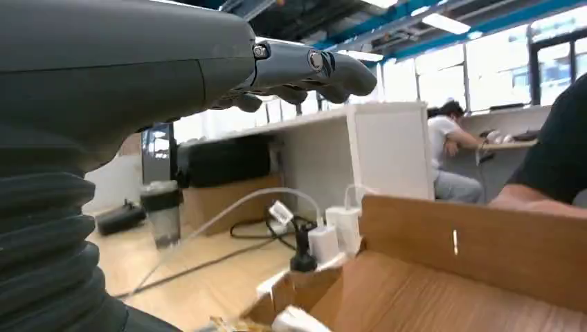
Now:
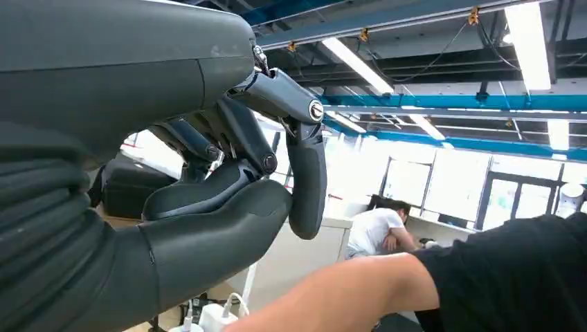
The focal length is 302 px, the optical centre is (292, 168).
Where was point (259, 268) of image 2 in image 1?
[361, 167]
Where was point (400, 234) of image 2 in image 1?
[458, 137]
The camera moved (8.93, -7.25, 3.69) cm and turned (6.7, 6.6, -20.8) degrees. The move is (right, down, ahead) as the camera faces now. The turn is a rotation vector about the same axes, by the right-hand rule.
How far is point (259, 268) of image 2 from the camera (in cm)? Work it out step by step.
In image 1: (361, 167)
Lens distortion: small
Without the rotation = (361, 167) rotated by (-6.7, -6.6, 20.8) degrees = (316, 220)
Parallax in x = 316 - 259 = 57 px
Pixels from centre = 316 - 292 = 24 px
Depth = (focal length × move right - pixels from centre × move ahead) / parallax = (302 × 8.93 - 24 × 3.69) / 57 = (2696.86 - 88.56) / 57 = 2608.3 / 57 = 45.8 cm
